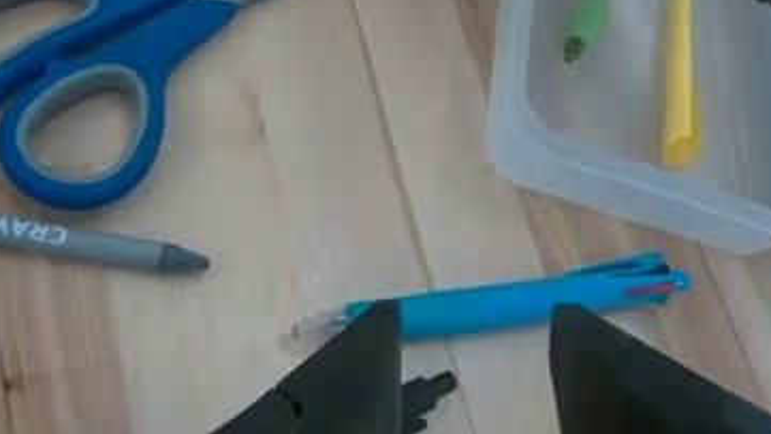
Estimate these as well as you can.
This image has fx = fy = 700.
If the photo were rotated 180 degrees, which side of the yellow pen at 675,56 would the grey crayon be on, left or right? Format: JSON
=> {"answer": "right"}
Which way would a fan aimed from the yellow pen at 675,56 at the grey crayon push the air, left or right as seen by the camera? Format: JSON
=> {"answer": "left"}
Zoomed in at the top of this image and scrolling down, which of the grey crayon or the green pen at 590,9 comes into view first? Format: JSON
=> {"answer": "the green pen"}
